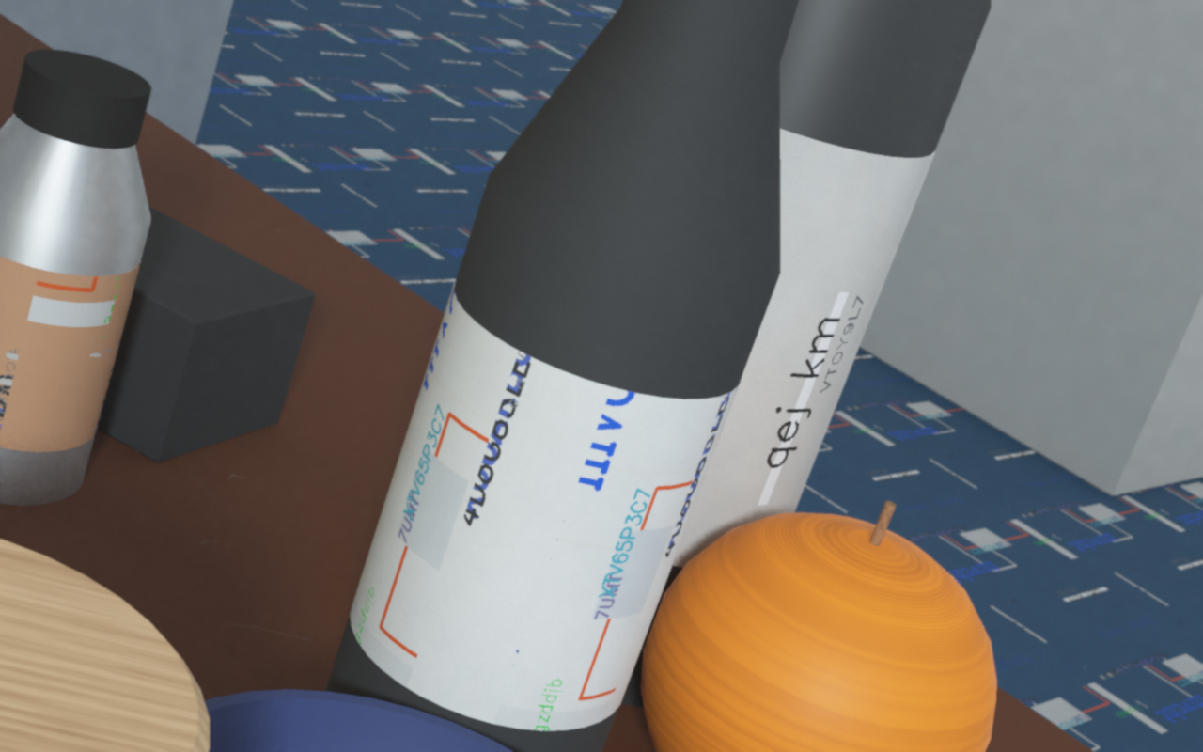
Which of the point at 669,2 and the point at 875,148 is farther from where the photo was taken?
the point at 875,148

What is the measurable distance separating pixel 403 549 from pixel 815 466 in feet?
8.792

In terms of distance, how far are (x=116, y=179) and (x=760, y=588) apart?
181 millimetres

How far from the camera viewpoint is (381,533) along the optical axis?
0.442m

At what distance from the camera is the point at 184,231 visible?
0.624 meters

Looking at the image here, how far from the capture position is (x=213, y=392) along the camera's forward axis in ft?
1.932

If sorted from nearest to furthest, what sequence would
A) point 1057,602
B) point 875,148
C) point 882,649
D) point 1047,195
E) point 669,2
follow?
1. point 669,2
2. point 882,649
3. point 875,148
4. point 1057,602
5. point 1047,195

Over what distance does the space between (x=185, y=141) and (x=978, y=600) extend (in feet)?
6.987

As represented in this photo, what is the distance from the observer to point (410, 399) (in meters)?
0.677

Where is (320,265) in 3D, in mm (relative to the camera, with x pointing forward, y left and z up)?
(762, 98, 38)

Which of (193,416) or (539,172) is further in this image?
(193,416)

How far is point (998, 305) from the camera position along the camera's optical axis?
3483mm

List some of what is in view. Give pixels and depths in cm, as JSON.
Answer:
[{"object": "bottle", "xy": [65, 262], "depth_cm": 51.3}]

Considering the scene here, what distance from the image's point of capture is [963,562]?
9.632 feet

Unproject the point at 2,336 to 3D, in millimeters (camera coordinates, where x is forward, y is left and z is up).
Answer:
(517, 142, 9)

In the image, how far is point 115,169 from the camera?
0.516 m

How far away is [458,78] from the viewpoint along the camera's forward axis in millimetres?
4480

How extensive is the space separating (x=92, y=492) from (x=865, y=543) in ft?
0.657
